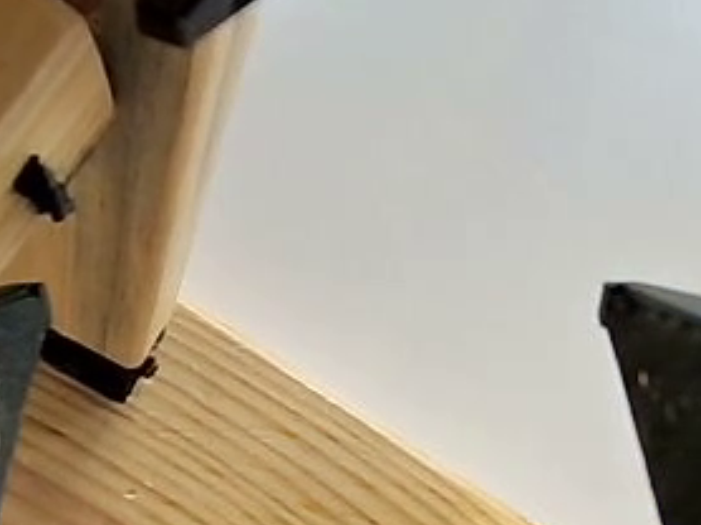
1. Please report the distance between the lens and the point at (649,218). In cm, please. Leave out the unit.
24.8
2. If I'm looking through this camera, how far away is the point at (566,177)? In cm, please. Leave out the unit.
24.0
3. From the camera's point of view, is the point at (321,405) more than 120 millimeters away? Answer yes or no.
yes
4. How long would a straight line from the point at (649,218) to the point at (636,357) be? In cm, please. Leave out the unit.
16.9
